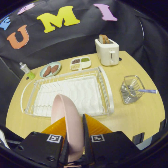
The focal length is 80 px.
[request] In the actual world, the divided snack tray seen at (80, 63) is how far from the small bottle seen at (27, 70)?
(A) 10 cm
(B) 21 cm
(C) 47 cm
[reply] C
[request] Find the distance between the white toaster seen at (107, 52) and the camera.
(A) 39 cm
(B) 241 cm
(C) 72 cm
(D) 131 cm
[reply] A
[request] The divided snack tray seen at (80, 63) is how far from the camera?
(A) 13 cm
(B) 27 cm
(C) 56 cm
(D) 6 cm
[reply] C
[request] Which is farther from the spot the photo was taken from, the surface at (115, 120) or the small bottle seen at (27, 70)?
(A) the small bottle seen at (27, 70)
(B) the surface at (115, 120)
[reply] A
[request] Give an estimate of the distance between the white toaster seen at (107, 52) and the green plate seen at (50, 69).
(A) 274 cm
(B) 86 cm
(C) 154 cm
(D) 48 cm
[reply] D
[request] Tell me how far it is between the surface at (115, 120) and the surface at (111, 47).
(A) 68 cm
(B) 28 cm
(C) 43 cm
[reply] C
